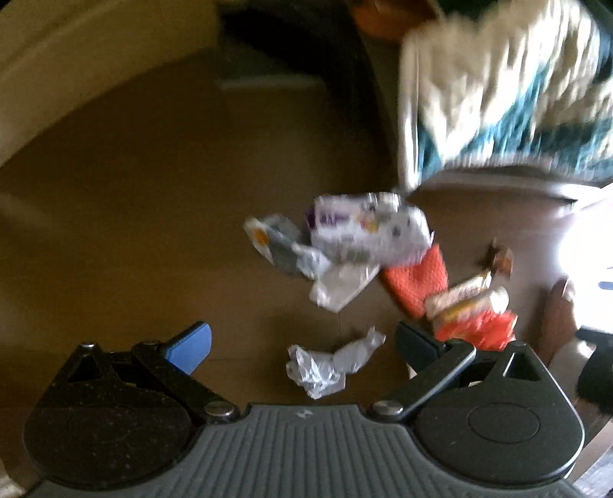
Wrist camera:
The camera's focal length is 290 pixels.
**Give me the depth of pixel column 223, row 140. Answer in m. A rough figure will do. Digits only.**
0.43

**How far away from the viewer does pixel column 130, row 45 sit, in m? A rough figure will do. Digits only.**
0.37

**please estimate depth for pixel column 417, row 251
Answer in m. A rough figure will do. Digits only.**
0.36

**Pixel column 211, row 230 and pixel column 253, row 298: distance, in m? A rough figure will do. Digits only.**
0.12

**What's the distance from my viewpoint to pixel column 521, row 116, in m? A rough figure will do. Digits only.**
0.16

